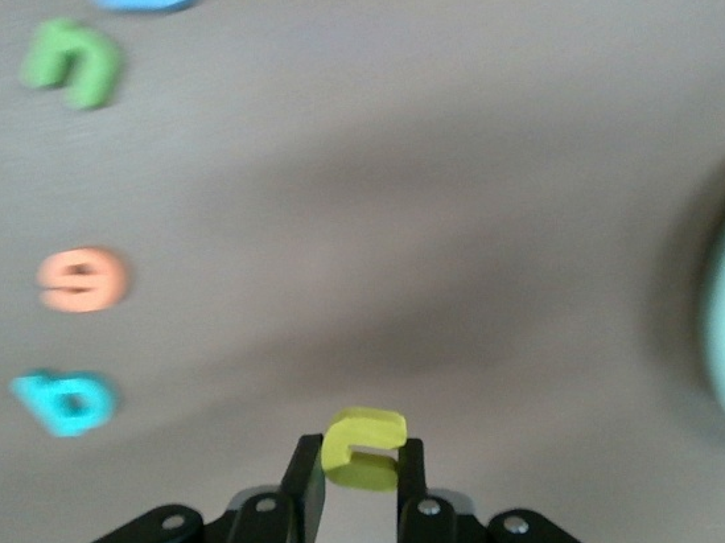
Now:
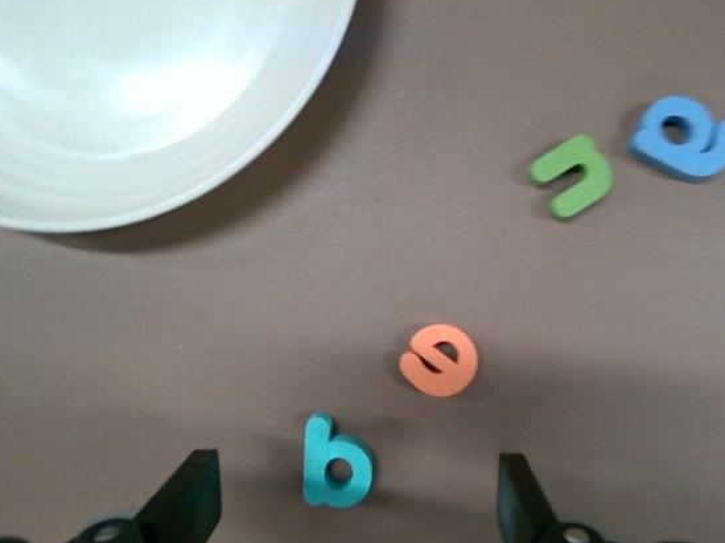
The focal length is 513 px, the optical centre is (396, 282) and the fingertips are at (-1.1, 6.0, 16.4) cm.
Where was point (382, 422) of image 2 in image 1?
[73, 349]
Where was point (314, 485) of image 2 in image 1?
[59, 422]
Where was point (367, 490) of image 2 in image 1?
[115, 403]
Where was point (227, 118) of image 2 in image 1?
out of view
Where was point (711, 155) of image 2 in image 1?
out of view
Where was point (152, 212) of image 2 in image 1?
out of view
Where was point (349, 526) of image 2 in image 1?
[119, 431]
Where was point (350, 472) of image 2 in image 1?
[87, 397]
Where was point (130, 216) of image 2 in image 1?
out of view
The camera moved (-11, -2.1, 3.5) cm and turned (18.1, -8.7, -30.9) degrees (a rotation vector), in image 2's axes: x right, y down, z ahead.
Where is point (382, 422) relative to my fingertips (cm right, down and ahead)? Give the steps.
In image 1: (73, 349)
Lens distortion: small
Corrected for the turn = (73, 349) rotated by (-18.1, 8.7, 30.9) degrees = (130, 350)
Shift in x = 130 − 382 = -252 px
Pixels from centre = 130 − 396 = -266 px
Depth = (focal length × move right − pixels from centre × move ahead) ÷ shift = (513 × (-11) − (-266) × 3.5) ÷ (-252) = (-5643 − (-931)) ÷ (-252) = -4712 ÷ (-252) = 18.7 cm
Right of the camera = (x − centre x) × depth ÷ focal length = (382 − 396) × 18.7 ÷ 513 = -0.5 cm
Down from the camera = (y − centre y) × depth ÷ focal length = (422 − 282) × 18.7 ÷ 513 = 5.1 cm
Offset = (right, down, depth) − fingertips = (-0.5, 5.1, 18.7) − (-1.1, 6.0, 16.4) = (0.6, -0.9, 2.3) cm
Would the fingertips close on that exact spot? no
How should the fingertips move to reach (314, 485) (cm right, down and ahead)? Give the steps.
In image 1: (59, 422)
Lens distortion: small
Corrected for the turn = (59, 422) rotated by (-18.1, 8.7, 30.9) degrees = (73, 403)
Shift in x = 73 − 314 = -241 px
Pixels from centre = 73 − 396 = -323 px
Depth = (focal length × move right − pixels from centre × move ahead) ÷ shift = (513 × (-11) − (-323) × 3.5) ÷ (-241) = (-5643 − (-1130.5)) ÷ (-241) = -4512.5 ÷ (-241) = 18.7 cm
Right of the camera = (x − centre x) × depth ÷ focal length = (314 − 396) × 18.7 ÷ 513 = -3.0 cm
Down from the camera = (y − centre y) × depth ÷ focal length = (485 − 282) × 18.7 ÷ 513 = 7.4 cm
Offset = (right, down, depth) − fingertips = (-3.0, 7.4, 18.7) − (-1.1, 6.0, 16.4) = (-1.9, 1.4, 2.3) cm
Would the fingertips close on that exact spot? no
